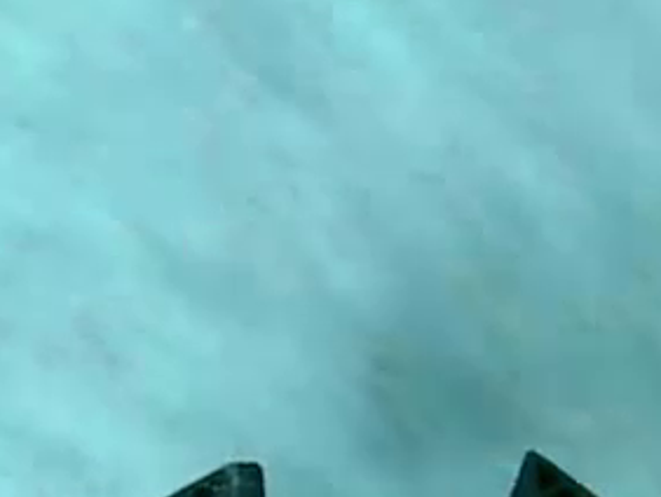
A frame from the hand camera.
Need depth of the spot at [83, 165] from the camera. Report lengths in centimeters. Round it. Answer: 13
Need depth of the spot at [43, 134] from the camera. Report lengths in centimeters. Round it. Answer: 13
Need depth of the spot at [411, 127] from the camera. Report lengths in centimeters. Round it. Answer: 13
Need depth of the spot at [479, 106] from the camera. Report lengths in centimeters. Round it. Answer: 13
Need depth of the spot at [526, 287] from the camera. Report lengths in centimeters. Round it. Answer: 13
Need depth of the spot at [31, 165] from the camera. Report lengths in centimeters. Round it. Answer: 13
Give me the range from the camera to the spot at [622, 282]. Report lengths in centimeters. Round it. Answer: 13
